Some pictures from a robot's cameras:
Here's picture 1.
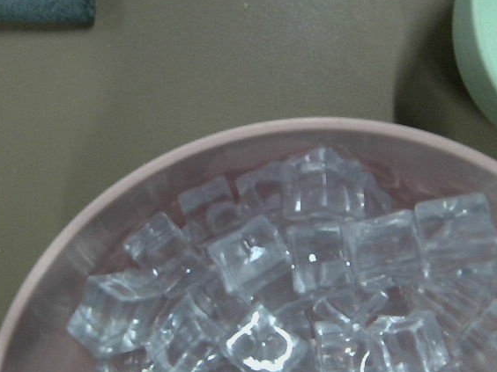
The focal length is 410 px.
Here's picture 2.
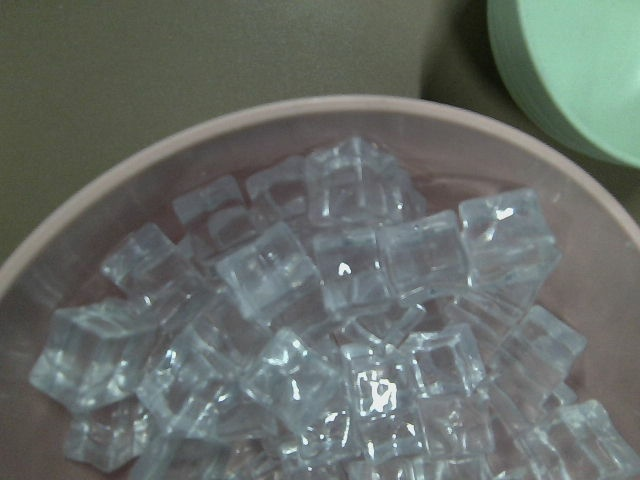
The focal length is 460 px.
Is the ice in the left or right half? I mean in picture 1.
Left
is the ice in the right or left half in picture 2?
Right
